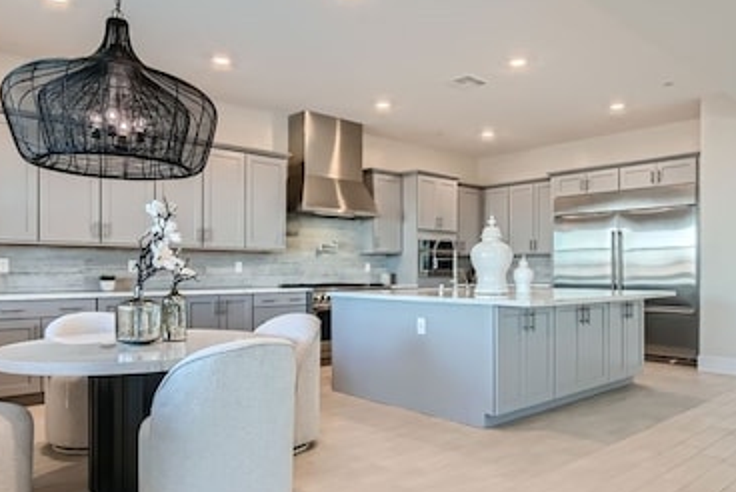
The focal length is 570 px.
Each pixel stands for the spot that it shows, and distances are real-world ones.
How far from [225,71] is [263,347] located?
3749 millimetres

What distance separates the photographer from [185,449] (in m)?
2.12

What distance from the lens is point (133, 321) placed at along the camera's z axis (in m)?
2.77

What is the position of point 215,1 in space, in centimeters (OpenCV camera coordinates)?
(-101, -162, 393)

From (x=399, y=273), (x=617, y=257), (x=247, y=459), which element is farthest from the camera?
(x=399, y=273)

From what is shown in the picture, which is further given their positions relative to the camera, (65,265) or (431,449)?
(65,265)

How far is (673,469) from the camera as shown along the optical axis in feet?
9.66

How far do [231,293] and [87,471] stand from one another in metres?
2.69

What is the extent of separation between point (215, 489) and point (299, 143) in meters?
5.13

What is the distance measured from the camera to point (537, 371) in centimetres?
397

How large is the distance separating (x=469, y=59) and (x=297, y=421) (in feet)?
11.0

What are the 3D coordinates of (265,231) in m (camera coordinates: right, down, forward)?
(-1.12, -0.15, 6.39)

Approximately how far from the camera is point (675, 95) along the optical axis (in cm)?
590

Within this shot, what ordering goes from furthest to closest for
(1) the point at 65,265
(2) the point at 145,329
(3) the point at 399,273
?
(3) the point at 399,273
(1) the point at 65,265
(2) the point at 145,329

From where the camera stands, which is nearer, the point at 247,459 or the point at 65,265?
the point at 247,459

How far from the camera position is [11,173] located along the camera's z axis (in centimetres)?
482

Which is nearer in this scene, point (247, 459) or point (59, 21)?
point (247, 459)

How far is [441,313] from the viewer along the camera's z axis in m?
4.05

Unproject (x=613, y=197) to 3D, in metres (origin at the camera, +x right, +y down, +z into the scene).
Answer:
(2.96, -0.58, 6.84)

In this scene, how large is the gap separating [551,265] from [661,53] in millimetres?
3777

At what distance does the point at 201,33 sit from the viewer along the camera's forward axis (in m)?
4.47

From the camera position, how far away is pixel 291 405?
238cm

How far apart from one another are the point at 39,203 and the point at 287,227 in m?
2.65
